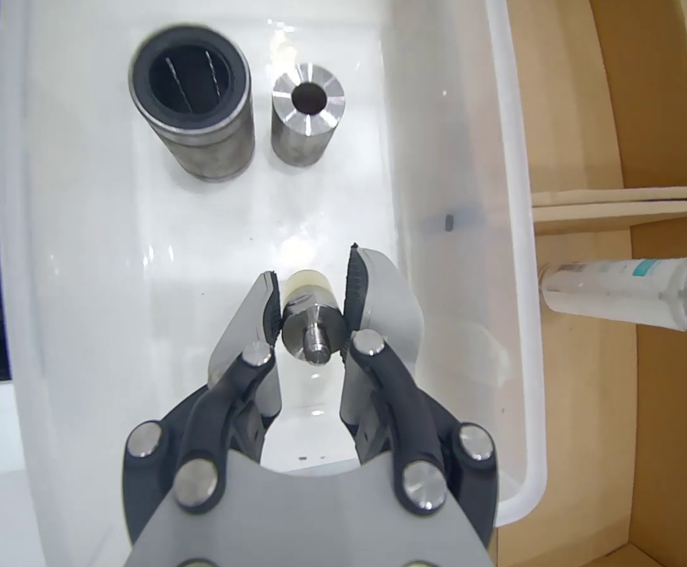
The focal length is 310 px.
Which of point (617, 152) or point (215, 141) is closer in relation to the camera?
point (215, 141)

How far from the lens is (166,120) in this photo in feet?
0.392

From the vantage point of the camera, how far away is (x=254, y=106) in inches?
7.58

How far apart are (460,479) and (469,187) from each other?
0.128 m

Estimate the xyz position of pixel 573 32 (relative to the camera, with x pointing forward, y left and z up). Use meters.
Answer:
(0.247, -0.201, 0.217)

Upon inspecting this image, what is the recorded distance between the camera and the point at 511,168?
0.419 ft

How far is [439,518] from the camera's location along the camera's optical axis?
55mm

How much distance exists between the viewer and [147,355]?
18.1 centimetres

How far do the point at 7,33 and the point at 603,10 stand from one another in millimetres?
411

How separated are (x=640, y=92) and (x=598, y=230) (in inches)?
4.77

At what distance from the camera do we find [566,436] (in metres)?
0.259

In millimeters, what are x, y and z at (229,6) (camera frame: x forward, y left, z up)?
(175, 72, 175)

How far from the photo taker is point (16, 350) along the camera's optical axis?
8.5cm

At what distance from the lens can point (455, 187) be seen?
16.1 centimetres

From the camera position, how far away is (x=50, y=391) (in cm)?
9.6

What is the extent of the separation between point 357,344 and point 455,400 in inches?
4.71

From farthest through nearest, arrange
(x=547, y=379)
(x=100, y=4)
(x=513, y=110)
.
(x=547, y=379) → (x=100, y=4) → (x=513, y=110)

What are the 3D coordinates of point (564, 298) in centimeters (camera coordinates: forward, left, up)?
(22.4, -15.8, -1.1)

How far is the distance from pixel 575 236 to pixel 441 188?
0.515 feet

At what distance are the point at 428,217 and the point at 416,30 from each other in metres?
0.111

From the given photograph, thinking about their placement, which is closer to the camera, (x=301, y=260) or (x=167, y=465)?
(x=167, y=465)

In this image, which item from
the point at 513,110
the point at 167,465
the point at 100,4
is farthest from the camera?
the point at 100,4
